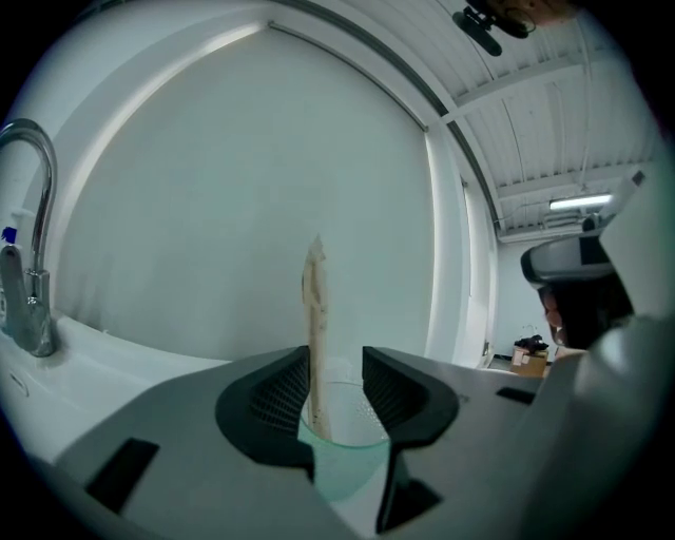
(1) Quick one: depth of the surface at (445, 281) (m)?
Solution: 0.841 metres
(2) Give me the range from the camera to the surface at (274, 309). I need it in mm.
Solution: 385 millimetres
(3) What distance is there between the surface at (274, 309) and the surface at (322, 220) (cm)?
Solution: 29.1 centimetres
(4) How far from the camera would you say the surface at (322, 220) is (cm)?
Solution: 47.5 centimetres
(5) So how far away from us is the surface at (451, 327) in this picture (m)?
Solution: 0.759 metres
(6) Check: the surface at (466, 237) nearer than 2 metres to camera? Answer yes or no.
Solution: yes
